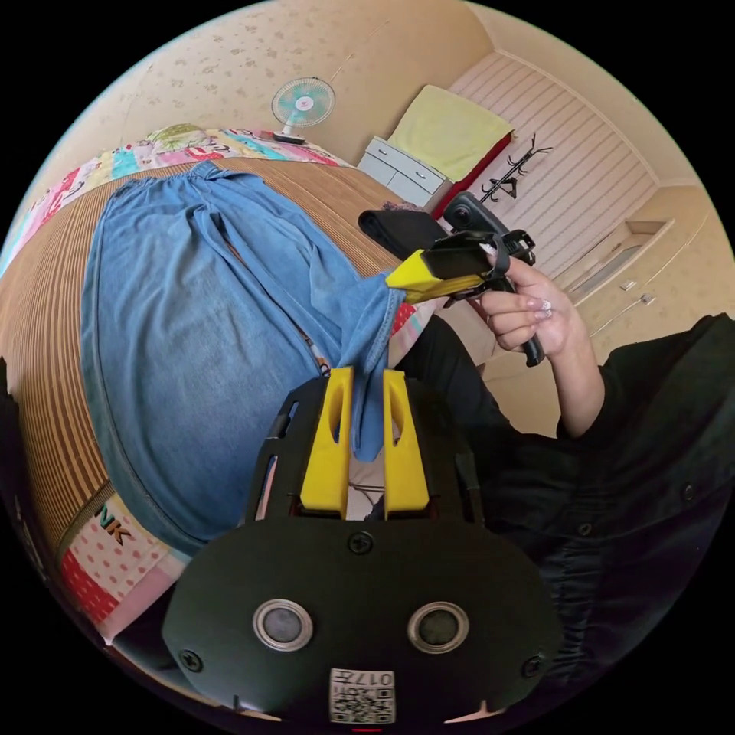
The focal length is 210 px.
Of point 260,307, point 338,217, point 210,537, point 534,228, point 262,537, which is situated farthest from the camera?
point 534,228

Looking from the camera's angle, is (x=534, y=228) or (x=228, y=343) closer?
(x=228, y=343)

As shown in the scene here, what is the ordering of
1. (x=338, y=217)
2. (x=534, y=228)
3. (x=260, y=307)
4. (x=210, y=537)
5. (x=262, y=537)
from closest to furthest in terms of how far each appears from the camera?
1. (x=262, y=537)
2. (x=210, y=537)
3. (x=260, y=307)
4. (x=338, y=217)
5. (x=534, y=228)

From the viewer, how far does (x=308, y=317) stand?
0.36 meters

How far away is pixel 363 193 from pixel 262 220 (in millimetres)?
669

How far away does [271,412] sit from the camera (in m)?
0.28

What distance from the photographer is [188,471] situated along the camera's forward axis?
19.7cm

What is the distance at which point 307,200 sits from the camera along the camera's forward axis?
0.55 metres

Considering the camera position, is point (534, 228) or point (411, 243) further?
point (534, 228)

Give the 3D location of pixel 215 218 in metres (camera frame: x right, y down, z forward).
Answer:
(-0.342, -0.347, 0.324)

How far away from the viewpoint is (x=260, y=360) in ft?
0.95

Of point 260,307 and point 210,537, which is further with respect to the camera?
point 260,307

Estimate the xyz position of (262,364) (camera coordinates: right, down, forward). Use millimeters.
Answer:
(-156, -16, 289)

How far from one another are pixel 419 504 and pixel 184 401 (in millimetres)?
298

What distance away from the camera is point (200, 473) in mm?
207

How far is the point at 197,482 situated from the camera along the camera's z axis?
20.2cm

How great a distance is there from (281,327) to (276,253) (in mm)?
205

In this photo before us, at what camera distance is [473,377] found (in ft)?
1.69

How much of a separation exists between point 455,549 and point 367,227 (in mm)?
783

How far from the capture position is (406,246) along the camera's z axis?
600 mm

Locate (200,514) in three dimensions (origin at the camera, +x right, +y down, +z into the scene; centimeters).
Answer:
(-22.9, 18.8, 20.0)

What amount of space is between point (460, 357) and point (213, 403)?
54.8 centimetres

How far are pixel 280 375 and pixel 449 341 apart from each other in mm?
447
